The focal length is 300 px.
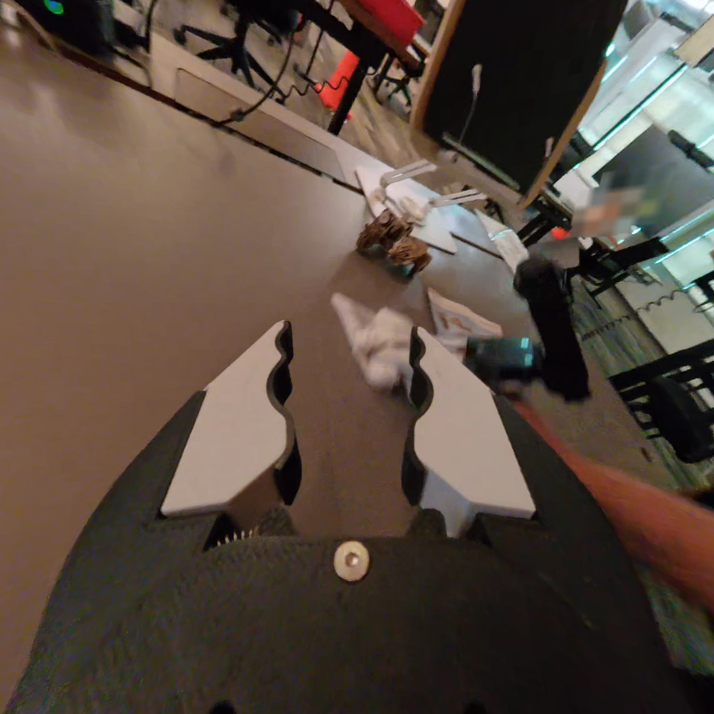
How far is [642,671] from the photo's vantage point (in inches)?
1.66

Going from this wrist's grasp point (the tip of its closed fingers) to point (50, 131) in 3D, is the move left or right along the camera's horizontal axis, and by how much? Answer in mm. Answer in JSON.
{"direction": "left", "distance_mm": 265}

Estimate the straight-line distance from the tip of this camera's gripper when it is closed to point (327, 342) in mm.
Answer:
161

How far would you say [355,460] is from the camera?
259 millimetres

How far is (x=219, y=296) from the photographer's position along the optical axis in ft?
0.881

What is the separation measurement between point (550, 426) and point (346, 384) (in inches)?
14.60

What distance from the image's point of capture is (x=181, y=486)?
65 millimetres

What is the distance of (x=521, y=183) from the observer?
0.517 metres

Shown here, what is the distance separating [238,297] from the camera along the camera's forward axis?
279 mm

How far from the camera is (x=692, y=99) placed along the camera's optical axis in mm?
4598

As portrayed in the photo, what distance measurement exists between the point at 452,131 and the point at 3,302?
1.587 ft

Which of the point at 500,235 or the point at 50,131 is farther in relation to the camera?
the point at 500,235

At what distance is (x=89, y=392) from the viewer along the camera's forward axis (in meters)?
0.184

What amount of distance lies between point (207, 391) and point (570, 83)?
664mm

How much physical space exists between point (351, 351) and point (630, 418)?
75.0 cm

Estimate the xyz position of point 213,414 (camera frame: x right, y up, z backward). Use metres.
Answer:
(-0.040, -0.016, -0.084)

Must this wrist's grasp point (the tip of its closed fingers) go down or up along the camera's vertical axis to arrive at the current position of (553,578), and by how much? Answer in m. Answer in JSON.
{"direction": "down", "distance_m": 0.053}

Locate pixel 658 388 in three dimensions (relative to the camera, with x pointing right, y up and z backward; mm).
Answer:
(1770, -182, -1759)

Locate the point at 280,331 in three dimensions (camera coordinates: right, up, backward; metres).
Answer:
(-0.032, 0.011, -0.124)

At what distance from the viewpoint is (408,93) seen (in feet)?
13.577

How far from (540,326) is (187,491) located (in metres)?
0.262

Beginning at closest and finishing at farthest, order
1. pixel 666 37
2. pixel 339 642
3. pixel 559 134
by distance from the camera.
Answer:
1. pixel 339 642
2. pixel 559 134
3. pixel 666 37

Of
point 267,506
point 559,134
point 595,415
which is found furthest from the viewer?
point 595,415

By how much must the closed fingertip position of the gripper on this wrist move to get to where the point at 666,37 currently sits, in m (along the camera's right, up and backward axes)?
(4.587, 4.716, -4.280)

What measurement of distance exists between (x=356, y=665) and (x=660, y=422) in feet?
8.354

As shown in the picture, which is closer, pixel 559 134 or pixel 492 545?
pixel 492 545

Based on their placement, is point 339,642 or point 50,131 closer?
point 339,642
